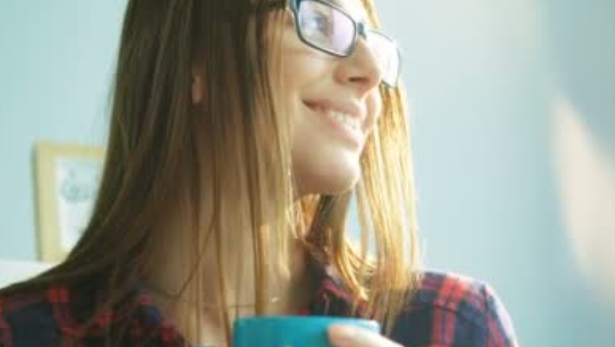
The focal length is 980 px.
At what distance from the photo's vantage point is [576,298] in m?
2.37

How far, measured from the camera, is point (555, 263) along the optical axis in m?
2.34

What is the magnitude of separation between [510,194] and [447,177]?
0.19m

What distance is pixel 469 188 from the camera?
7.27 feet

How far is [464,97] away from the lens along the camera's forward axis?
88.3 inches

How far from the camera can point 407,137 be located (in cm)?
112

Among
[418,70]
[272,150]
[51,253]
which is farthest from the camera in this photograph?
[418,70]

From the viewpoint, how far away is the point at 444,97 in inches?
87.0

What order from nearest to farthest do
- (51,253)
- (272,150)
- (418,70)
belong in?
(272,150)
(51,253)
(418,70)

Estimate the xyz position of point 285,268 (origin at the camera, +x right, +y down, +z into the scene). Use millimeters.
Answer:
(-22, 95, 992)

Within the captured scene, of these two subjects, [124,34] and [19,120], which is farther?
[19,120]

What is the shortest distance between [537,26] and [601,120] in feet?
0.98

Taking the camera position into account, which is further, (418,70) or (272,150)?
(418,70)

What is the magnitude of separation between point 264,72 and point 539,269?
1.54 metres

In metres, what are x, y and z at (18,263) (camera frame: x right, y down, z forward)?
(-0.37, 0.11, 1.25)

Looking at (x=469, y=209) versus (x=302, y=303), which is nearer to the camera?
(x=302, y=303)

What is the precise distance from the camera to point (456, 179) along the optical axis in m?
2.20

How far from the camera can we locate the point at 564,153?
2.40m

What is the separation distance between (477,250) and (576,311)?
0.34 m

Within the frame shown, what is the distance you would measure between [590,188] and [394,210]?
1.49 m

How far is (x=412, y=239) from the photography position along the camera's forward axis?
3.36 ft

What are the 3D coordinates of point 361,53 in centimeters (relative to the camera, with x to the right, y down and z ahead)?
(5, -12, 95)

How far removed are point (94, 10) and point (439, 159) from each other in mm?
855
